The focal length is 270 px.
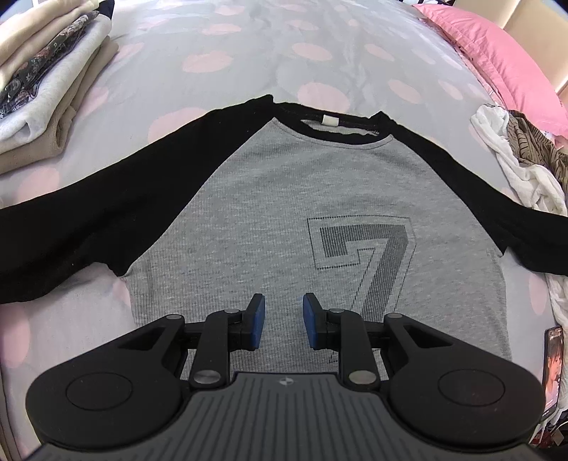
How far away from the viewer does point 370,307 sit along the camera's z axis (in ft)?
0.682

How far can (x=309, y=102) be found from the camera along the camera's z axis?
0.309 m

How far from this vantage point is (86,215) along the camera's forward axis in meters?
0.177

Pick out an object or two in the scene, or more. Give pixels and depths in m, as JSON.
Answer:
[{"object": "spotted bed", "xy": [248, 53], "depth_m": 0.344}, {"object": "grey shirt", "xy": [256, 212], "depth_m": 0.223}]

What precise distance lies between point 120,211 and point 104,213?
0.014 meters

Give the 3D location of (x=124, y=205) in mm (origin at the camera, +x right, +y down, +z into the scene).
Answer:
(-136, -28, 193)

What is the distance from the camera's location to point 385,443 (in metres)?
0.038

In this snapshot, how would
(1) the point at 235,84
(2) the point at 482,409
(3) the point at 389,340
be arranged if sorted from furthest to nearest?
(1) the point at 235,84 → (3) the point at 389,340 → (2) the point at 482,409

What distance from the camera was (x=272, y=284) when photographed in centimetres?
20.2

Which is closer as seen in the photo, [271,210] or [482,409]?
[482,409]

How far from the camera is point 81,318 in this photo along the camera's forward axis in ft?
0.535

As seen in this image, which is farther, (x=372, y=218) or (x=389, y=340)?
(x=372, y=218)

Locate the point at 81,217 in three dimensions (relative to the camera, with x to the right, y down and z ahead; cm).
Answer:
(-17.2, -1.7, 17.5)

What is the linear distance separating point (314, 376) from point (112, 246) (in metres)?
0.188

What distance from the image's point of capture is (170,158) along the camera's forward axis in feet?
0.741

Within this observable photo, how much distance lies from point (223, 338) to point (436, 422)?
6.7 cm

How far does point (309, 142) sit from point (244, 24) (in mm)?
370

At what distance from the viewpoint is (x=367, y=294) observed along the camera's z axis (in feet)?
0.698
